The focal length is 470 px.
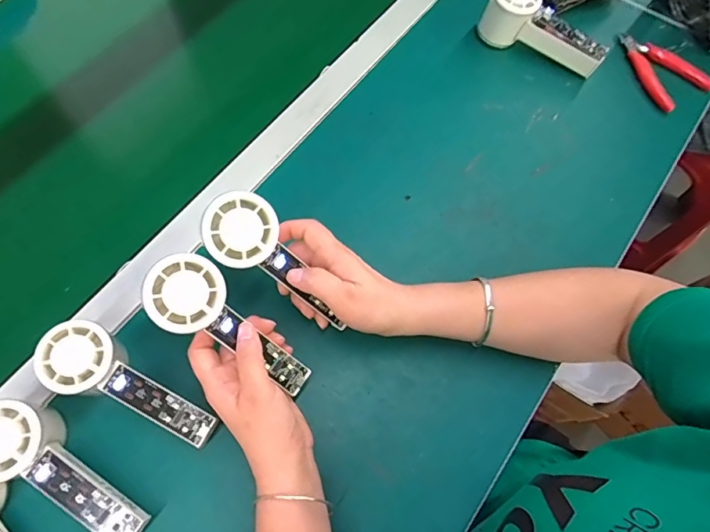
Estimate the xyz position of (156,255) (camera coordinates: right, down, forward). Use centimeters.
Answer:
(-19.5, -1.0, 45.1)

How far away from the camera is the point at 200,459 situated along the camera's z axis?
0.392 m

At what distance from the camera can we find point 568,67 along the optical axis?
22.47 inches

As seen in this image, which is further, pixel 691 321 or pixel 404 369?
pixel 404 369

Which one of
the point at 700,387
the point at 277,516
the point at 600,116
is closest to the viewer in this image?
the point at 700,387

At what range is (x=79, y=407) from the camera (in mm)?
397

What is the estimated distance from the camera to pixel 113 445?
1.285ft

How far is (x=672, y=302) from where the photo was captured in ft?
1.211

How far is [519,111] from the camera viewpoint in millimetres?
551

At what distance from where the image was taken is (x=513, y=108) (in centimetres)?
55.0

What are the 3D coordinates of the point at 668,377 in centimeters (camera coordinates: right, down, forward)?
(21.1, 7.5, 32.6)

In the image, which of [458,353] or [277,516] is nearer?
[277,516]

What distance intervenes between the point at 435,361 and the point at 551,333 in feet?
0.334

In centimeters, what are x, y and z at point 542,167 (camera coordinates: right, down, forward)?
(20.7, -11.0, 52.7)

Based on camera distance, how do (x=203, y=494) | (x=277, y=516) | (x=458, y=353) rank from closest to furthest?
(x=277, y=516) < (x=203, y=494) < (x=458, y=353)

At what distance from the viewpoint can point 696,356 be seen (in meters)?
0.310

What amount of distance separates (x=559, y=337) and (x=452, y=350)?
91 millimetres

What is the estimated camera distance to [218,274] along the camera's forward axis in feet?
1.138

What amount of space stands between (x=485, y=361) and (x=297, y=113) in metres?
0.335

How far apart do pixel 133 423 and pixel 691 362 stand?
42.6 cm

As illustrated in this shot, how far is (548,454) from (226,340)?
36.4cm

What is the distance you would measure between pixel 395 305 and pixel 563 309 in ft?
0.473

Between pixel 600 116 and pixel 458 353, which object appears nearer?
pixel 458 353
